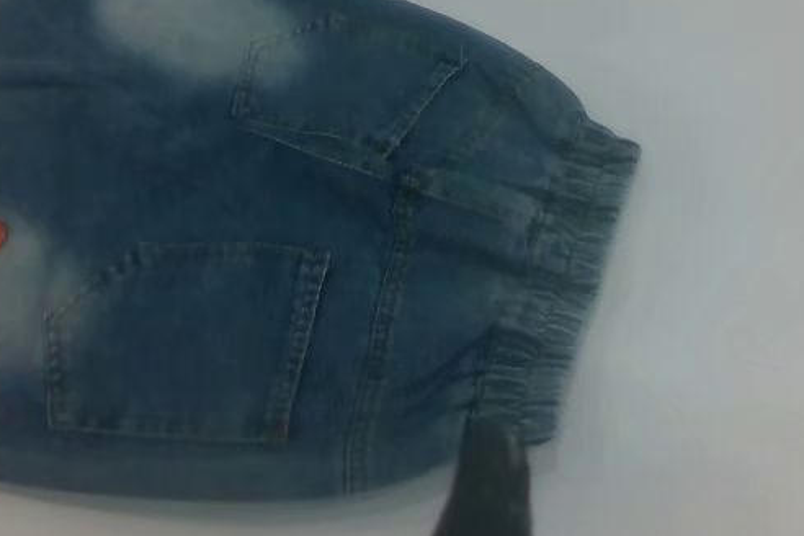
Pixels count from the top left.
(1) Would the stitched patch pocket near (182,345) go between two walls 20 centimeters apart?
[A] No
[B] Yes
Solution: [B] Yes
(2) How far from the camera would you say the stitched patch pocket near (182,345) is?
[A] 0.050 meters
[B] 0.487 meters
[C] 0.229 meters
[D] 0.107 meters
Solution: [B] 0.487 meters
